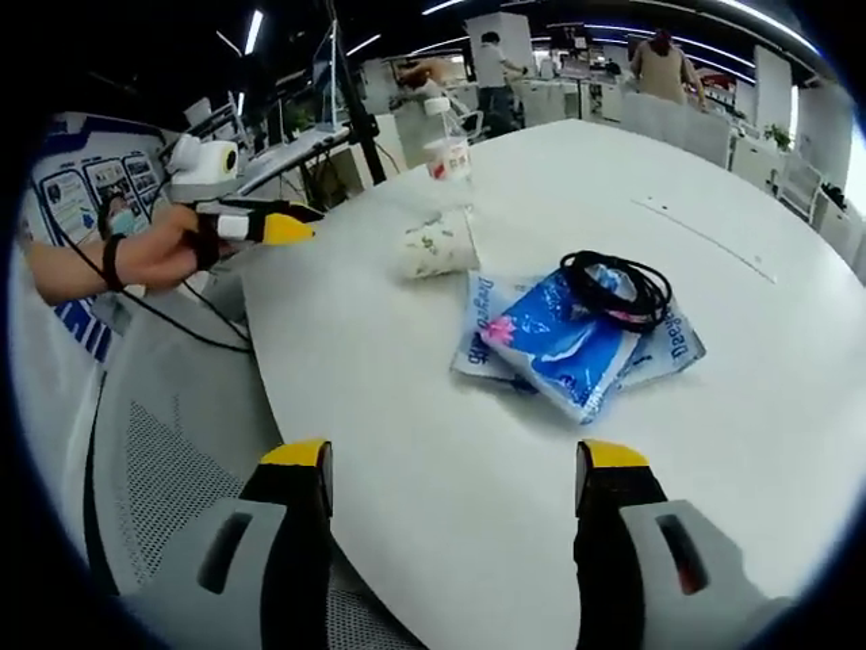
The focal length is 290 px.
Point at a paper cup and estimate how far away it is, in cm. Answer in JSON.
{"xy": [435, 249], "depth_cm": 27.5}
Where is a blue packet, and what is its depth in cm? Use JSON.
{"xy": [566, 351], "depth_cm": 18.6}
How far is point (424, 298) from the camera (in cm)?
29.7
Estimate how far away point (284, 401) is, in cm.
23.8
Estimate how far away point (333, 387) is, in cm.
24.1
